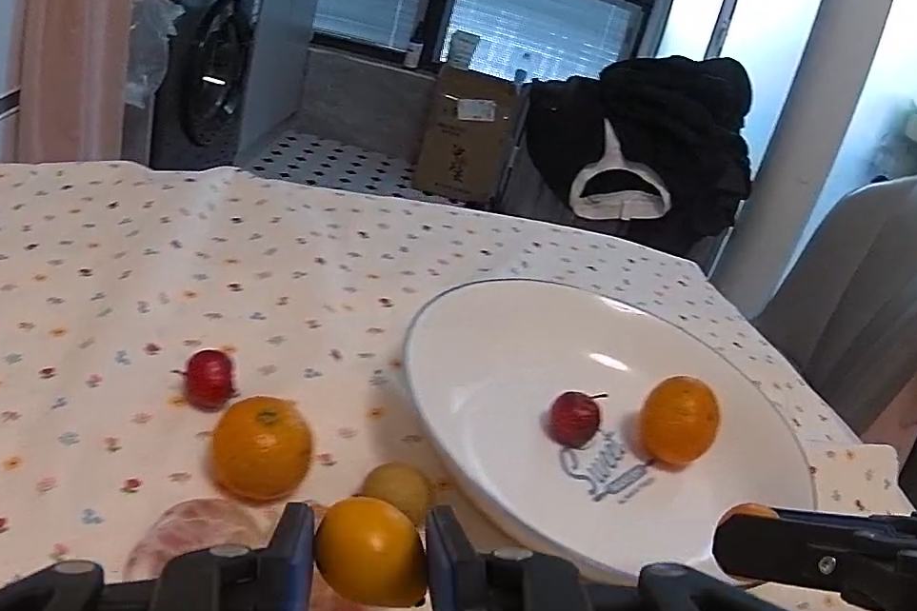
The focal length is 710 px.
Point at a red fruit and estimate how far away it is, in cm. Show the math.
Location: (574, 416)
Opposite edges: (560, 446), (586, 394)
Size in pixels = √((586 - 560)² + (446 - 394)²) = 58 px
True size ≈ 2.7 cm
Distance = focal length × true size / size in pixels = 710 × 2.7 / 58 = 33.1 cm
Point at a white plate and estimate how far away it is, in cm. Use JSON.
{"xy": [476, 373], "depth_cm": 33.8}
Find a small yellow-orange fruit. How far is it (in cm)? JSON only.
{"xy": [368, 548], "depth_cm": 12.9}
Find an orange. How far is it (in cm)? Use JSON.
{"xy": [679, 419], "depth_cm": 31.3}
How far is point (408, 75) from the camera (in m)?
2.608
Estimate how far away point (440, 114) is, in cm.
242.6
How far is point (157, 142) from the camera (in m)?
1.623
